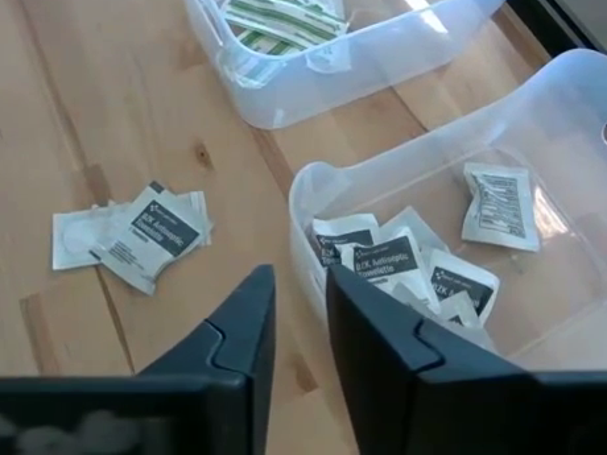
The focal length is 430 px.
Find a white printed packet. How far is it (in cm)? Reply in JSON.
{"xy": [458, 277], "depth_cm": 23.9}
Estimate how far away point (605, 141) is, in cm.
24.1
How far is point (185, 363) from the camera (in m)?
0.060
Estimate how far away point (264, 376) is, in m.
0.075
